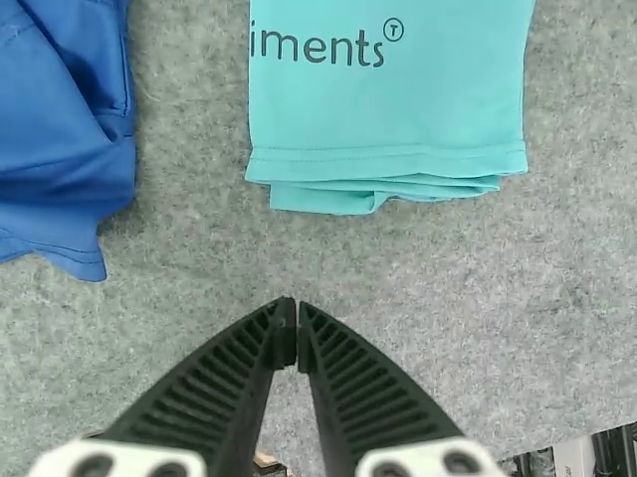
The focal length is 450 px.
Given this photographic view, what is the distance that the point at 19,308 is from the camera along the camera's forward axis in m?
0.248

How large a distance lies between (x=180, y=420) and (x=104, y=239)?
193mm

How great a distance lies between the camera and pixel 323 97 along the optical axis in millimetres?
232

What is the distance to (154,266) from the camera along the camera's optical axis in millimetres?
255

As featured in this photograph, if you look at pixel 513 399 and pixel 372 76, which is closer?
pixel 372 76

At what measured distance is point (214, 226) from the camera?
25.6 centimetres

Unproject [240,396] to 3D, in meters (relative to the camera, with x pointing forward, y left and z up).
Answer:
(0.094, 0.018, -0.033)

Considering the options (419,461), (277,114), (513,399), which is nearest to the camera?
(419,461)

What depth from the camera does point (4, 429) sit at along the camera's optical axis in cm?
25.9

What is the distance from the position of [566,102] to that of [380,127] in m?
0.126

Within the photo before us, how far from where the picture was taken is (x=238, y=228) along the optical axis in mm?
258

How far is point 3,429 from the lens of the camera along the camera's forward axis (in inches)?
10.18

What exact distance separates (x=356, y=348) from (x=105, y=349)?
0.671ft

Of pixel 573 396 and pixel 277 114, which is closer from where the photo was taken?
pixel 277 114

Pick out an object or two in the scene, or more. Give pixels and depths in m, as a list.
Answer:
- teal shirt (389, 98): 0.237 m

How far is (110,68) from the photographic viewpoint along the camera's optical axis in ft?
0.728

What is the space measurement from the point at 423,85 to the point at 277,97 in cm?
7.8

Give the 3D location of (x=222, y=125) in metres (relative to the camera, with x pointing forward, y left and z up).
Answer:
(0.247, 0.058, 0.063)
